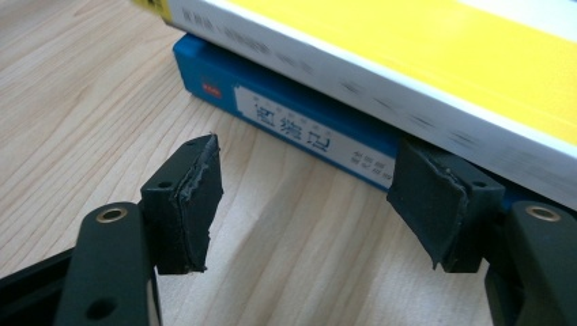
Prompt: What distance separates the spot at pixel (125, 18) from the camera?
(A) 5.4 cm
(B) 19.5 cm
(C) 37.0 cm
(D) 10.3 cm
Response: B

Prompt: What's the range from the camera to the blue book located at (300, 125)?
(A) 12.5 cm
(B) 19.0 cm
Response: A

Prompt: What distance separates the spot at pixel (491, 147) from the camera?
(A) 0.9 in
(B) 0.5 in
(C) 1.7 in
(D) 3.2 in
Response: D

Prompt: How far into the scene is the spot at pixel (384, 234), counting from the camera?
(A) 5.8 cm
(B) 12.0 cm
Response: B

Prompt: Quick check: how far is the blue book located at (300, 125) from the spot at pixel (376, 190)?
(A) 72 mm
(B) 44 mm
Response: B

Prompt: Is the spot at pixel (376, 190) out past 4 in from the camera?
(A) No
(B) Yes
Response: B

